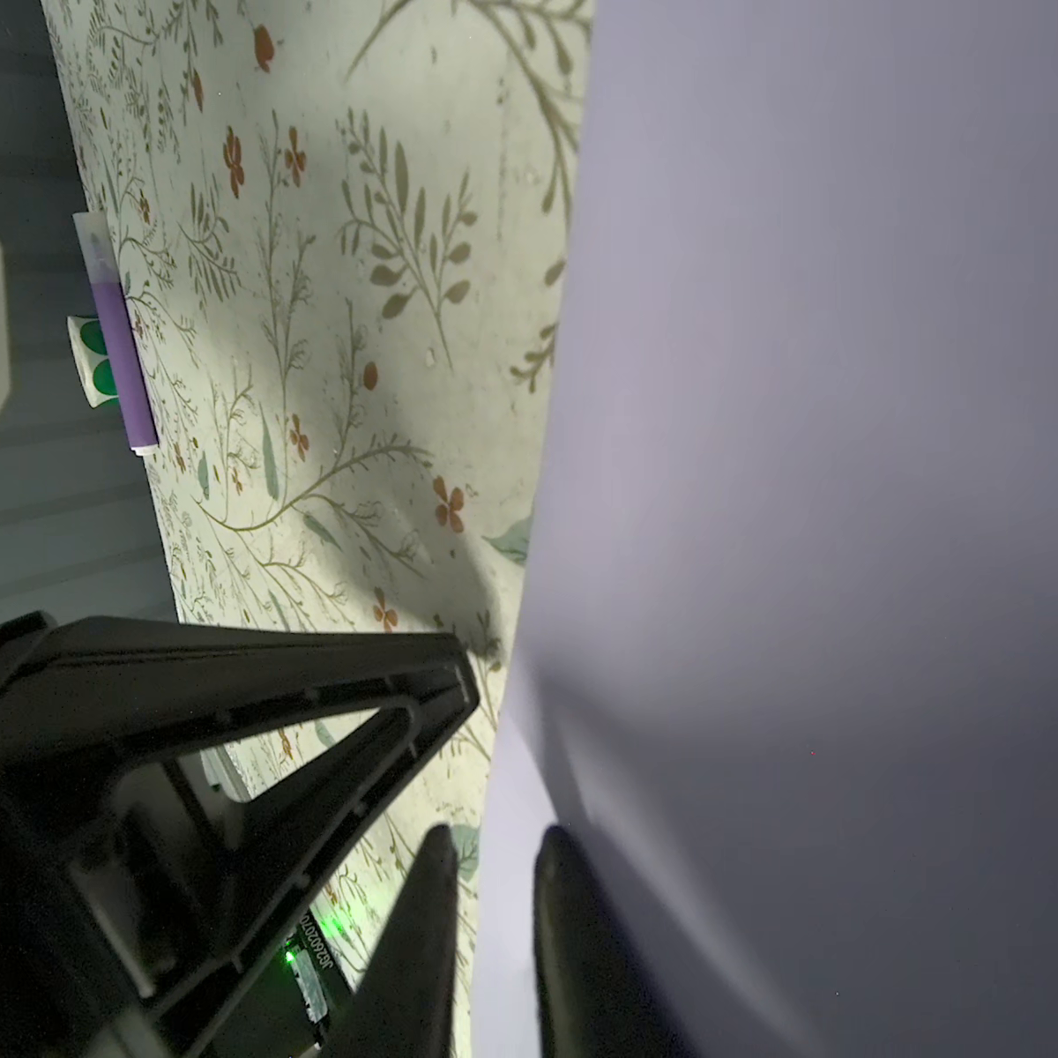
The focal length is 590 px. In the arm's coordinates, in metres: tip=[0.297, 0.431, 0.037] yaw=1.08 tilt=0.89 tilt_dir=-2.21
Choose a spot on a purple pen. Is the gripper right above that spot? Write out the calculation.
Purple pen: at (88, 222)
Going straight down, the gripper lands at: (558, 819)
Offset right in the picture ≈ -0.387 m
Offset up in the picture ≈ 0.112 m
Picture right, in the arm's axes = (cos(yaw), sin(yaw)) = (cos(1.08), sin(1.08)) = (0.471, 0.882)
Picture up, in the arm's axes = (-sin(yaw), cos(yaw)) = (-0.882, 0.471)
Move = offset right * picture right + offset up * picture up = -0.387 * (0.471, 0.882) + 0.112 * (-0.882, 0.471) = (-0.281, -0.289) m
Target = tip + move = (0.297, 0.431) + (-0.281, -0.289) = (0.016, 0.142) m
Distance to move = sqrt((-0.281)^2 + (-0.289)^2) = 0.403 m
Lined up (within 0.02 m)? 0.403 >= 0.02, so no
